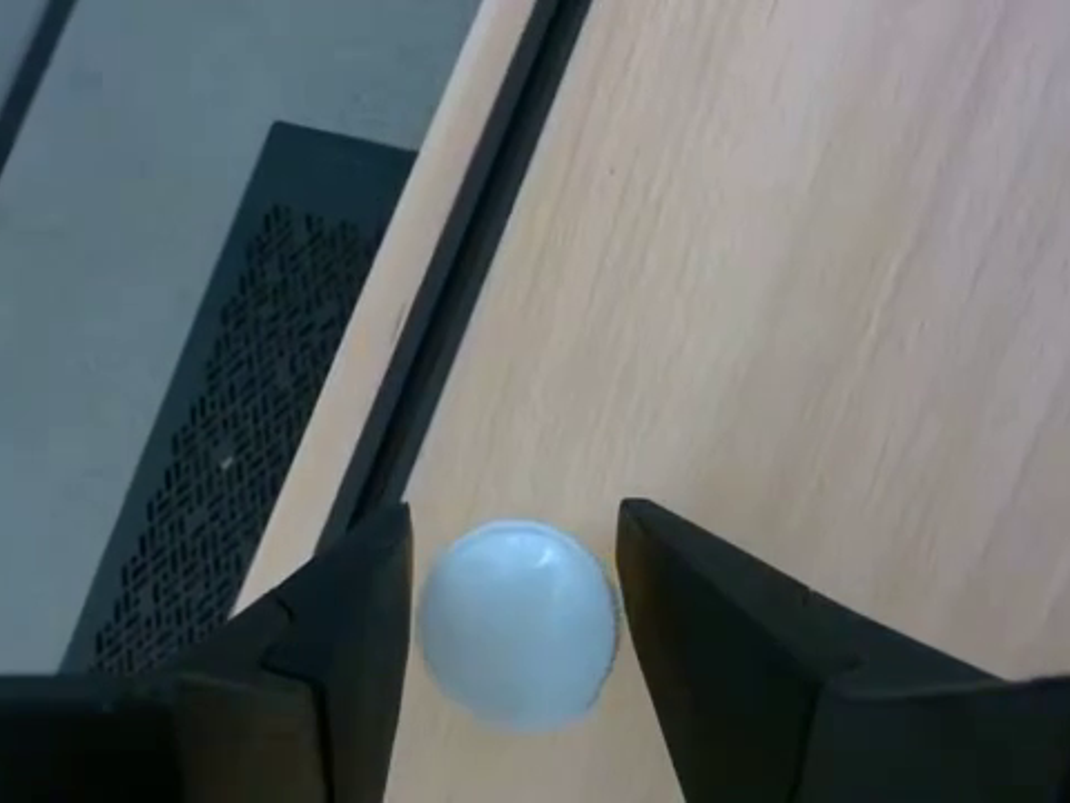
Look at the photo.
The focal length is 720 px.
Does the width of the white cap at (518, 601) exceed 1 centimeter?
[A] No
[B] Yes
[B] Yes
